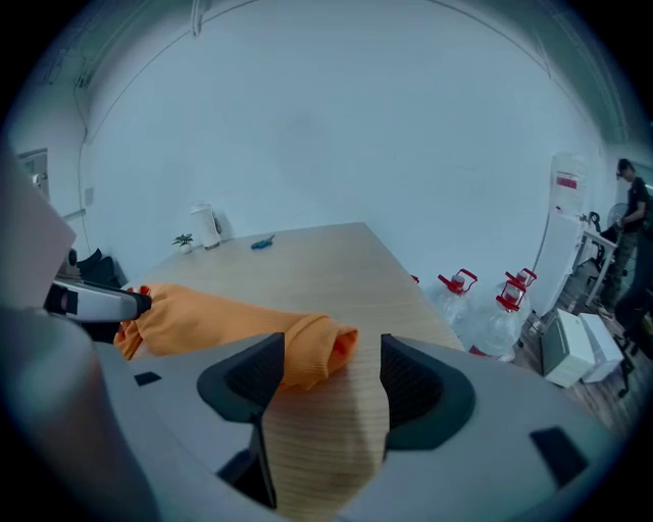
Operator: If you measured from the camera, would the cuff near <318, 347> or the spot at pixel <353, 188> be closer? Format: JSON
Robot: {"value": "cuff near <318, 347>"}
